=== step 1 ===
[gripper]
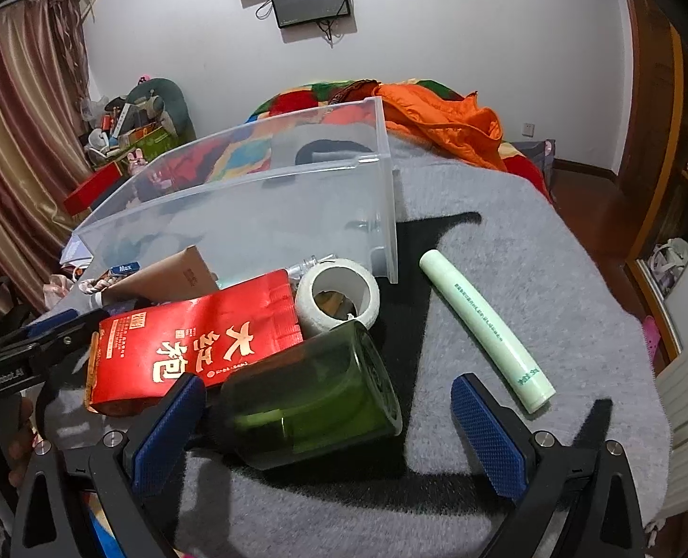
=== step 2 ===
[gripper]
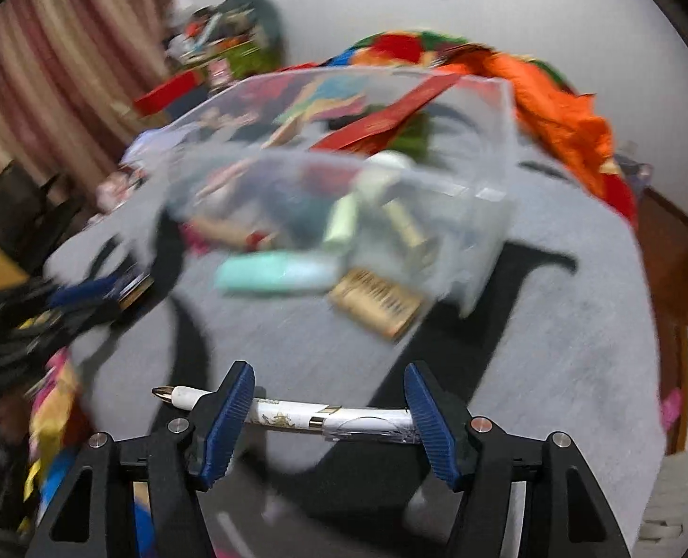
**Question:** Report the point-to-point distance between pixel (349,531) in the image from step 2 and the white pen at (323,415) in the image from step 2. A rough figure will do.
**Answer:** 0.05m

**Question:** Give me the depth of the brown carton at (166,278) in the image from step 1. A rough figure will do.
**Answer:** 0.15m

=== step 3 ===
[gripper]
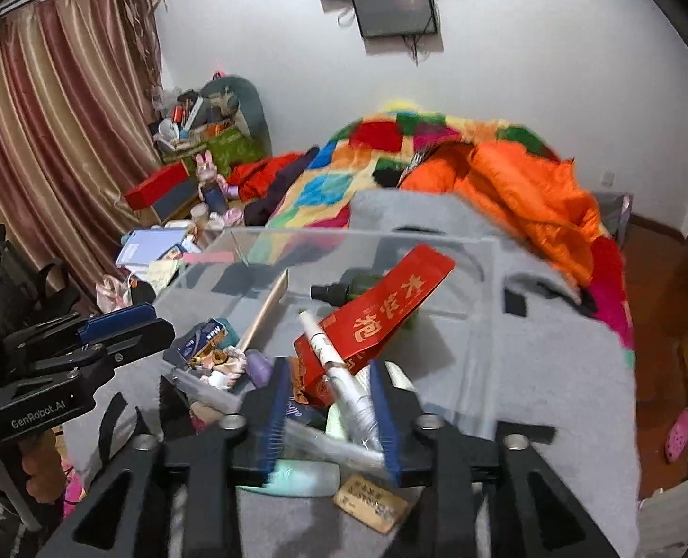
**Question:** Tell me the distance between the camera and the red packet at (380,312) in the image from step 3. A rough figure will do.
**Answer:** 0.19m

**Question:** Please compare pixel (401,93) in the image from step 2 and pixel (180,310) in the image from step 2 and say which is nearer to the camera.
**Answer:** pixel (180,310) in the image from step 2

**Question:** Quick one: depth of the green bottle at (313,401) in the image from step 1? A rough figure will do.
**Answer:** 0.08m

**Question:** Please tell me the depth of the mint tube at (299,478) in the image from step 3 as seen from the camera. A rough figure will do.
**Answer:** 0.15m

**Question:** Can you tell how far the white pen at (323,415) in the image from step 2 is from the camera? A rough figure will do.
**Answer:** 0.11m

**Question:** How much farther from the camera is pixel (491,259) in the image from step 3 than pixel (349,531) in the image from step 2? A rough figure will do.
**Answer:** 0.09m

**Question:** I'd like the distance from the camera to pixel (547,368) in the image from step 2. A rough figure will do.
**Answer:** 0.12m

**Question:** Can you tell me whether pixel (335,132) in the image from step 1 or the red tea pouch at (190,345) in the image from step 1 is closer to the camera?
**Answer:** the red tea pouch at (190,345) in the image from step 1

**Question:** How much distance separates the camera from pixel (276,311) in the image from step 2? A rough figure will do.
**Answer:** 0.15m

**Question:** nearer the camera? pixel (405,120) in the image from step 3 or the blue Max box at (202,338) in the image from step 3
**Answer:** the blue Max box at (202,338) in the image from step 3

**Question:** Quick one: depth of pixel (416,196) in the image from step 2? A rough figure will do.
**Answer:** 0.10m

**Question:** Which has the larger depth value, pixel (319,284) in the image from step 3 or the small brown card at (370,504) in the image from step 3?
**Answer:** pixel (319,284) in the image from step 3

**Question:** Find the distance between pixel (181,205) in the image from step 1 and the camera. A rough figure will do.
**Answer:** 0.15m

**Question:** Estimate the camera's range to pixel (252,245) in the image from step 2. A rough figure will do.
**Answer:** 0.17m

